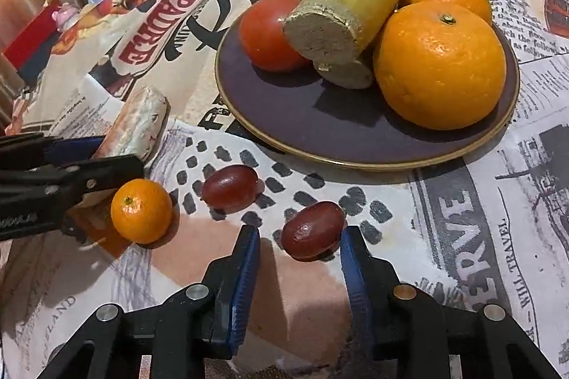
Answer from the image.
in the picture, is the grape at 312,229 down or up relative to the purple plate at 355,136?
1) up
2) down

2

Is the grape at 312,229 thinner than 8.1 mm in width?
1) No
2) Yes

1

